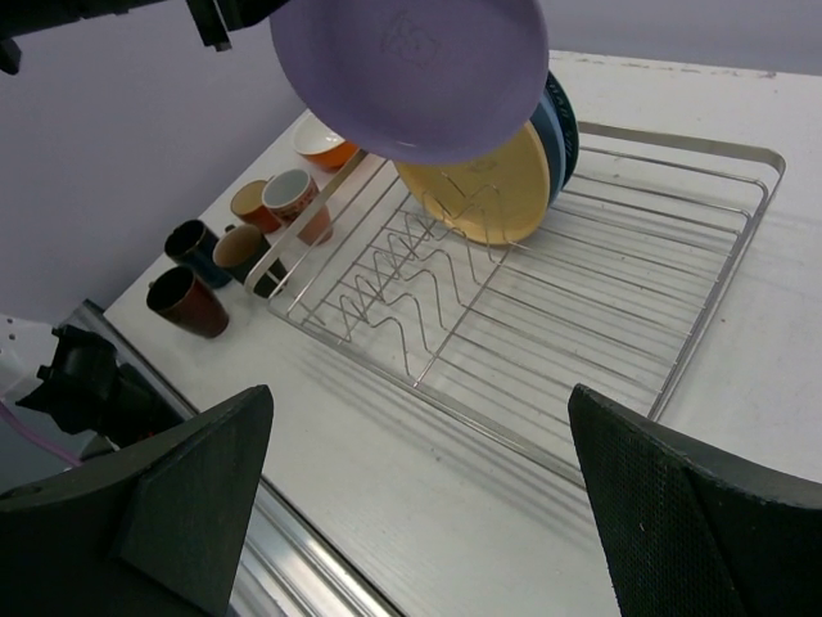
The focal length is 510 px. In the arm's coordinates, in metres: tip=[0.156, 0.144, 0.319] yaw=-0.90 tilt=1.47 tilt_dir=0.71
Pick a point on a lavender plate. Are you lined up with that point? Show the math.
Lavender plate: at (432, 82)
Going straight down, the gripper lands at: (551, 548)
Offset right in the image ≈ -0.020 m
Offset up in the image ≈ 0.293 m
Image right, in the arm's axes = (cos(yaw), sin(yaw)) = (cos(-0.90), sin(-0.90)) = (0.622, -0.783)
Image up, in the arm's axes = (-sin(yaw), cos(yaw)) = (0.783, 0.622)
Move = offset right · image right + offset up · image up = -0.020 · (0.622, -0.783) + 0.293 · (0.783, 0.622) = (0.217, 0.198) m
Goal = tip + move = (0.156, 0.144) + (0.217, 0.198) = (0.373, 0.342) m
Length of the move = √(0.217² + 0.198²) = 0.294 m
Lined up (within 0.02 m)? 0.294 ≥ 0.02, so no
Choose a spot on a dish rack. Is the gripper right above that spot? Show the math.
Dish rack: at (604, 301)
Going straight down, the gripper lands at: (551, 548)
Offset right in the image ≈ 0.080 m
Offset up in the image ≈ 0.217 m
Image right, in the arm's axes = (cos(yaw), sin(yaw)) = (cos(-0.90), sin(-0.90)) = (0.622, -0.783)
Image up, in the arm's axes = (-sin(yaw), cos(yaw)) = (0.783, 0.622)
Move = offset right · image right + offset up · image up = 0.080 · (0.622, -0.783) + 0.217 · (0.783, 0.622) = (0.220, 0.072) m
Goal = tip + move = (0.156, 0.144) + (0.220, 0.072) = (0.376, 0.216) m
Length of the move = √(0.220² + 0.072²) = 0.231 m
Lined up (within 0.02 m)? 0.231 ≥ 0.02, so no
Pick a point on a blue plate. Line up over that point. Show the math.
Blue plate: at (546, 122)
Going straight down, the gripper lands at: (551, 548)
Offset right in the image ≈ 0.057 m
Offset up in the image ≈ 0.312 m
Image right, in the arm's axes = (cos(yaw), sin(yaw)) = (cos(-0.90), sin(-0.90)) = (0.622, -0.783)
Image up, in the arm's axes = (-sin(yaw), cos(yaw)) = (0.783, 0.622)
Move = offset right · image right + offset up · image up = 0.057 · (0.622, -0.783) + 0.312 · (0.783, 0.622) = (0.280, 0.149) m
Goal = tip + move = (0.156, 0.144) + (0.280, 0.149) = (0.436, 0.293) m
Length of the move = √(0.280² + 0.149²) = 0.317 m
Already lined up (within 0.02 m)? 0.317 ≥ 0.02, so no
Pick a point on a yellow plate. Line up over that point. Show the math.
Yellow plate: at (492, 198)
Going straight down, the gripper lands at: (551, 548)
Offset right in the image ≈ -0.009 m
Offset up in the image ≈ 0.326 m
Image right, in the arm's axes = (cos(yaw), sin(yaw)) = (cos(-0.90), sin(-0.90)) = (0.622, -0.783)
Image up, in the arm's axes = (-sin(yaw), cos(yaw)) = (0.783, 0.622)
Move = offset right · image right + offset up · image up = -0.009 · (0.622, -0.783) + 0.326 · (0.783, 0.622) = (0.250, 0.210) m
Goal = tip + move = (0.156, 0.144) + (0.250, 0.210) = (0.406, 0.354) m
Length of the move = √(0.250² + 0.210²) = 0.326 m
Already lined up (within 0.02 m)? 0.326 ≥ 0.02, so no
